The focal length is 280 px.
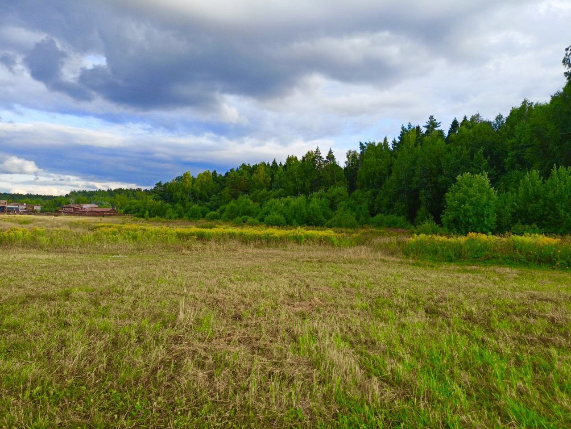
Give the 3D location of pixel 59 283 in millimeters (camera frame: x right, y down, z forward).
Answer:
(-5674, 1722, 7113)

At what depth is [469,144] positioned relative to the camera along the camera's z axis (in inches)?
1759

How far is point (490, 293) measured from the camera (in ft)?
23.3

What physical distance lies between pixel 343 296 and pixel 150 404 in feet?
15.8

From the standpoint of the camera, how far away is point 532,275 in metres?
10.4

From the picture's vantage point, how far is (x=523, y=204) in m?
25.6

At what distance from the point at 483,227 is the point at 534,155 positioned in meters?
16.8

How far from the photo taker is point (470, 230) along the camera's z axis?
26875mm

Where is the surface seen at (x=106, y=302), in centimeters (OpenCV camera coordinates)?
(-356, 176, 564)

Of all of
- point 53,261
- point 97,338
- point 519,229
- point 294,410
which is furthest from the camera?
point 519,229

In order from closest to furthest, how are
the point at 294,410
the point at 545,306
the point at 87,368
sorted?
the point at 294,410, the point at 87,368, the point at 545,306

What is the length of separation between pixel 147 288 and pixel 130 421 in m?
4.81

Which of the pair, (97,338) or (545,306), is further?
(545,306)

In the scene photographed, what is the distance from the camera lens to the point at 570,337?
14.3 ft

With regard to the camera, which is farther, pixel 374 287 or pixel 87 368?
pixel 374 287

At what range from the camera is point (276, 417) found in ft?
8.63

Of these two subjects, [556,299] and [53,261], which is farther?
[53,261]

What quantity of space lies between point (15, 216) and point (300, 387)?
83.2m

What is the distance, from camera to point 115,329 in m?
4.30

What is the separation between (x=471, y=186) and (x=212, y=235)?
987 inches

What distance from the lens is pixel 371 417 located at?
2.60 metres

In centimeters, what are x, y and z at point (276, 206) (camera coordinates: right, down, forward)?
(-168, -164, 5478)

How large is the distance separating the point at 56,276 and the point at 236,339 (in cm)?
672
